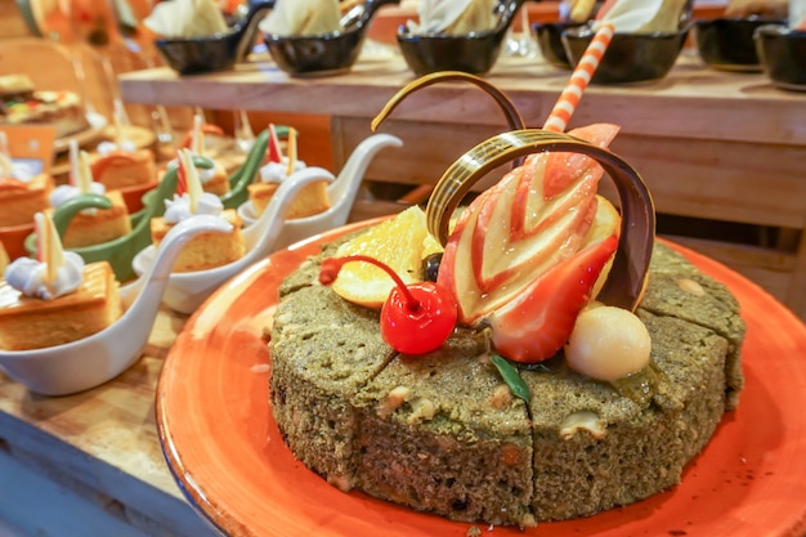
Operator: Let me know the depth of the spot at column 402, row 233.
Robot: 43.4 cm
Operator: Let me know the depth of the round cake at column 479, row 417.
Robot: 34.0 cm
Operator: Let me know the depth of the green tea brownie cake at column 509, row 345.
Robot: 36.1 cm
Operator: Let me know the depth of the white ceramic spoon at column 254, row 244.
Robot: 56.7 cm
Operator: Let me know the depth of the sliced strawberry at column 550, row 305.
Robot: 35.2 cm
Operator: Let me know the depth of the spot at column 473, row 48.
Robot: 57.0 cm
